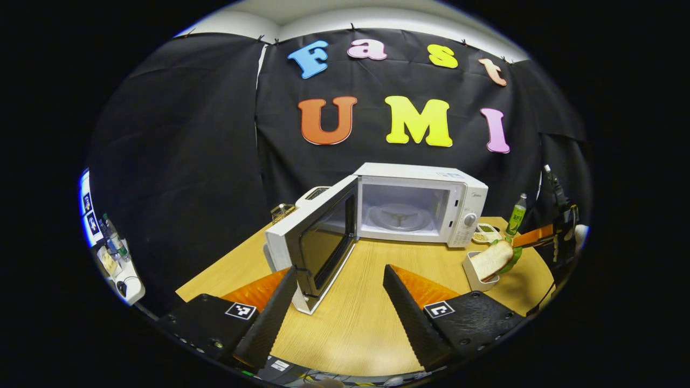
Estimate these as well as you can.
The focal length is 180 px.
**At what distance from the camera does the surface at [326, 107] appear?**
747mm

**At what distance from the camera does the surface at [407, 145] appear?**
752mm

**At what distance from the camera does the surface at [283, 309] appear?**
95mm

